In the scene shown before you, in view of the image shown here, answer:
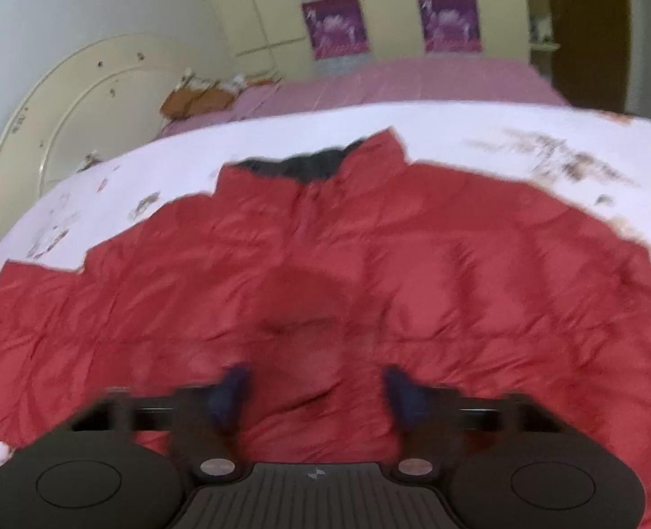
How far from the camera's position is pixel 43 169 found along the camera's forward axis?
0.86 meters

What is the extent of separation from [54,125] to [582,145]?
1.47 metres

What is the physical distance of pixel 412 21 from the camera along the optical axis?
64.51 inches

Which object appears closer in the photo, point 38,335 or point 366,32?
point 38,335

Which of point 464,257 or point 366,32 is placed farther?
point 366,32

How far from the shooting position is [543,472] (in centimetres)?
4.6

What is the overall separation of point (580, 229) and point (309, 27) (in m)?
2.22

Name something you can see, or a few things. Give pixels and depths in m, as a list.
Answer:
- jacket (317, 266): 0.216 m

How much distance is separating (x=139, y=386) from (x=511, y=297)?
230 mm

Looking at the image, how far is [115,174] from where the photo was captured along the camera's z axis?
49.3 centimetres

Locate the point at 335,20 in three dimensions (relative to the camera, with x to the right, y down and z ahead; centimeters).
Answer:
(7.7, -155.8, 173.5)

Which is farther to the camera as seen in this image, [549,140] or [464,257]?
[549,140]

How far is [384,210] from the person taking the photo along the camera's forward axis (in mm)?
240

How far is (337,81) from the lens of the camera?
56.76 inches

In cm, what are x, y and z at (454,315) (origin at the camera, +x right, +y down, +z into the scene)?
(7.0, 2.7, 17.3)

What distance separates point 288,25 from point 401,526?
94.65 inches

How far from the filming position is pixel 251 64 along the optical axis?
2.03m

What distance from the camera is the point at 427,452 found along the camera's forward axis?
0.200ft
